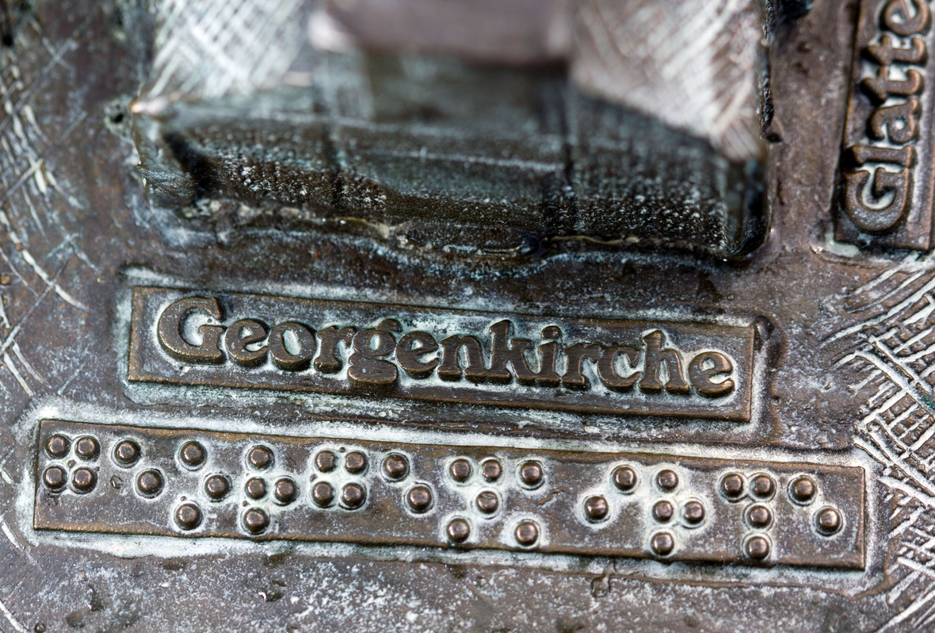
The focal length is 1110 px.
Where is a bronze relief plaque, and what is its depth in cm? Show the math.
Location: (441, 352)
Endpoints: (133, 333), (749, 375)
Span in the image = sqrt((749 - 133)^2 + (375 - 333)^2) = 617 px
Real span ≈ 5.6 cm
Distance from the camera = focal length * real span / span in the image = 1110 * 5.6 / 617 = 10.1 cm
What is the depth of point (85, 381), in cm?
10.0
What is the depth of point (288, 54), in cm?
9.2
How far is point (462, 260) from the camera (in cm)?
10.3
